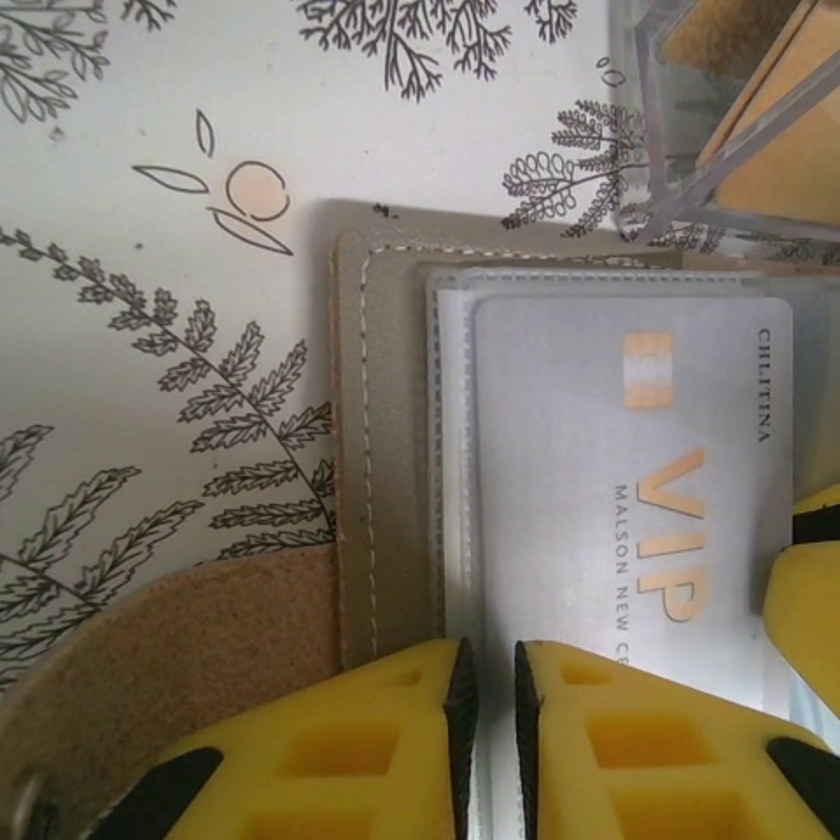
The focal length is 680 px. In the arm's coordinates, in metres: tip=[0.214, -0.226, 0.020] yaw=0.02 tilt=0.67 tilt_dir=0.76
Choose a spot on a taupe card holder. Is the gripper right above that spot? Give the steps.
Taupe card holder: pixel (224, 637)
Where the gripper would land: (495, 670)
Offset right in the image: about -0.035 m
Offset up in the image: about 0.009 m
Image right, in the arm's axes = (cos(yaw), sin(yaw)) = (cos(0.02), sin(0.02)) = (1.000, 0.020)
Image up, in the arm's axes = (-sin(yaw), cos(yaw)) = (-0.020, 1.000)
Move = offset right * image right + offset up * image up = -0.035 * (1.000, 0.020) + 0.009 * (-0.020, 1.000) = (-0.035, 0.008) m
Goal = tip + move = (0.214, -0.226) + (-0.035, 0.008) = (0.179, -0.218) m
Length of the move = sqrt((-0.035)^2 + 0.008^2) = 0.036 m
Lined up (within 0.02 m)? 0.036 >= 0.02, so no
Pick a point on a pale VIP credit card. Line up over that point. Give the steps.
Pale VIP credit card: pixel (629, 515)
Where the gripper would land: (495, 670)
Offset right in the image: about 0.020 m
Offset up in the image: about 0.020 m
Image right, in the arm's axes = (cos(yaw), sin(yaw)) = (cos(0.02), sin(0.02)) = (1.000, 0.020)
Image up, in the arm's axes = (-sin(yaw), cos(yaw)) = (-0.020, 1.000)
Move = offset right * image right + offset up * image up = 0.020 * (1.000, 0.020) + 0.020 * (-0.020, 1.000) = (0.020, 0.020) m
Goal = tip + move = (0.214, -0.226) + (0.020, 0.020) = (0.234, -0.206) m
Length of the move = sqrt(0.020^2 + 0.020^2) = 0.028 m
Lined up to begin with (within 0.02 m)? 0.028 >= 0.02, so no
